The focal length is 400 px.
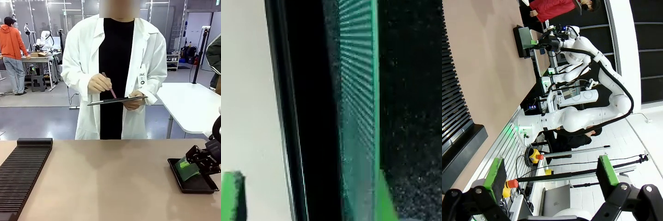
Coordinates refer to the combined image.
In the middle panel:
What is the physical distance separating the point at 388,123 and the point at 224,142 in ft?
0.470

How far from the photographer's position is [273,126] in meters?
0.243

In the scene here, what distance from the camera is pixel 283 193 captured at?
0.252 metres

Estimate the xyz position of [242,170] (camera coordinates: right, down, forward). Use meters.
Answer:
(-0.063, 0.043, 0.273)

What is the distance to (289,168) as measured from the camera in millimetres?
200

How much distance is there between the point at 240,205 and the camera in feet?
0.410

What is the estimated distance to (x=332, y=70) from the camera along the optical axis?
0.648ft

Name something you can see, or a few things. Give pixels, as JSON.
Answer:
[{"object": "PCB", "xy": [355, 86]}]

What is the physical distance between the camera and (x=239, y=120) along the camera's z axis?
0.859ft

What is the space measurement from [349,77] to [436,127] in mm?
44

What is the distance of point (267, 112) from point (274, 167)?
0.037m

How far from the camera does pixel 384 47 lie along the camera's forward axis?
0.173 m

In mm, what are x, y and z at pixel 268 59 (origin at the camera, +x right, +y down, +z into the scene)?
(-37, -30, 230)

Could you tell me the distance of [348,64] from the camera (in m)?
0.168
